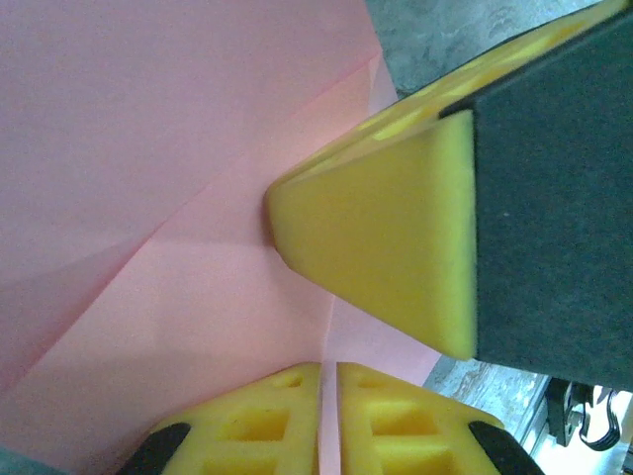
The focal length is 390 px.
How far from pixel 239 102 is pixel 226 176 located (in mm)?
13

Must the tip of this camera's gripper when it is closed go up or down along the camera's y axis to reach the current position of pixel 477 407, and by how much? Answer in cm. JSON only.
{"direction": "down", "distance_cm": 4.0}

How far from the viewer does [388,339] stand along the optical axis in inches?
4.49

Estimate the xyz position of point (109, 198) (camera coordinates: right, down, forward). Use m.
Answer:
(-0.032, -0.006, 0.058)

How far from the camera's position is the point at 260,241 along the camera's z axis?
77mm

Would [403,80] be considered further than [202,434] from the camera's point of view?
Yes

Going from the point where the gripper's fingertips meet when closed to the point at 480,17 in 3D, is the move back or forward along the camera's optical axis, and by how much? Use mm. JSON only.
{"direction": "forward", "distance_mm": 24}

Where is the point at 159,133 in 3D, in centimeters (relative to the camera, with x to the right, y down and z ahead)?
(-2.5, -1.7, 6.1)

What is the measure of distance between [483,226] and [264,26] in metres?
0.05

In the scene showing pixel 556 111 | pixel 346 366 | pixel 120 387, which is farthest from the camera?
pixel 346 366

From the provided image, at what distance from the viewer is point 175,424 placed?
6.4 centimetres

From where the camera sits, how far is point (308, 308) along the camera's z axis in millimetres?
90

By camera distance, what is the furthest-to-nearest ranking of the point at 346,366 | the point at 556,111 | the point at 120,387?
the point at 346,366 > the point at 120,387 > the point at 556,111

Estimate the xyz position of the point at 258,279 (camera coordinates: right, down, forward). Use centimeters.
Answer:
(-1.3, 0.8, 7.9)

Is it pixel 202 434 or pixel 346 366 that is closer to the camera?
pixel 202 434

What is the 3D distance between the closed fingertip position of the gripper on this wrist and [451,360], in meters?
0.07

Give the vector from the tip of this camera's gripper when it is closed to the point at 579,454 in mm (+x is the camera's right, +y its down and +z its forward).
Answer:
(240, 168, 266)

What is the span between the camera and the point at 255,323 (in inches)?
3.16

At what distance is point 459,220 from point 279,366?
56 mm

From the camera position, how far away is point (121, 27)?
0.06 m

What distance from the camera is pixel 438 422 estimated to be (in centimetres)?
6.4

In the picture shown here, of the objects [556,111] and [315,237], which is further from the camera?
[315,237]

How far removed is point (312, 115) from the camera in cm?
8.1

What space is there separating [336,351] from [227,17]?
0.08m

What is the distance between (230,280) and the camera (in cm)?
7.5
